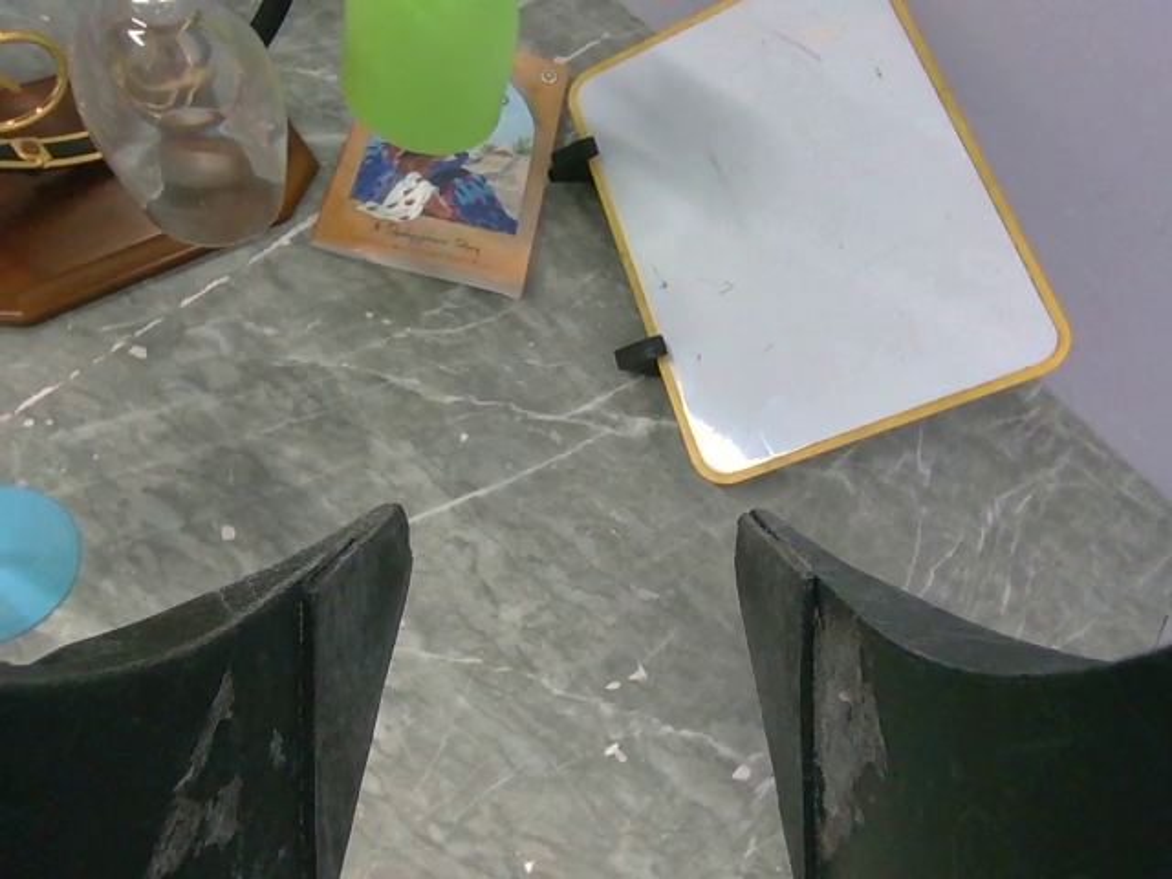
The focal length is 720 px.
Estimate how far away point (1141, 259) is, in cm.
45.5
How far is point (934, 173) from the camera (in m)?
0.408
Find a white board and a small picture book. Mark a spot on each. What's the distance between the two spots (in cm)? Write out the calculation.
White board: pixel (835, 284), depth ≈ 41.5 cm
Small picture book: pixel (453, 218), depth ≈ 45.2 cm
Gap in the image plane ≈ 23.4 cm
Depth gap = 45.2 − 41.5 = 3.7 cm
Distance = √(gap in the image plane² + depth gap²) = √(23.4² + 3.7²) = 23.7 cm
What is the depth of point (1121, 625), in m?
0.496
